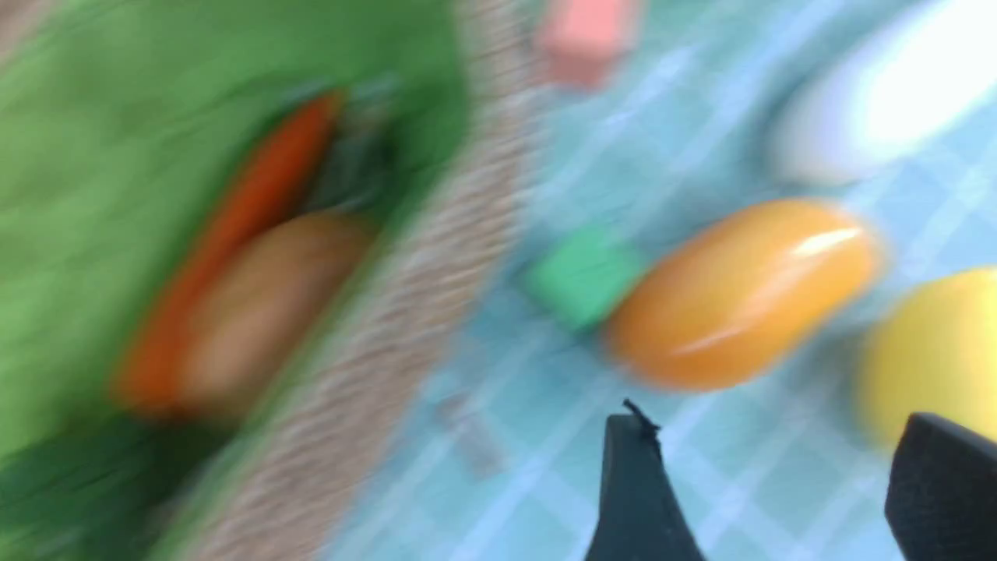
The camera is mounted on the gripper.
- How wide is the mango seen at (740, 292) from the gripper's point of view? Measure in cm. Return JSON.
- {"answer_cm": 5.9}
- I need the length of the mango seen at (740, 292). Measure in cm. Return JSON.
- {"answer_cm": 10.7}
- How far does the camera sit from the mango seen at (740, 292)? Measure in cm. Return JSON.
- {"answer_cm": 27.4}
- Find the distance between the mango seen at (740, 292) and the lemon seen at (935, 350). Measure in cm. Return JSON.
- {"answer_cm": 8.3}
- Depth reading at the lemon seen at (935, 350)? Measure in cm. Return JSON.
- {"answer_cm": 28.1}
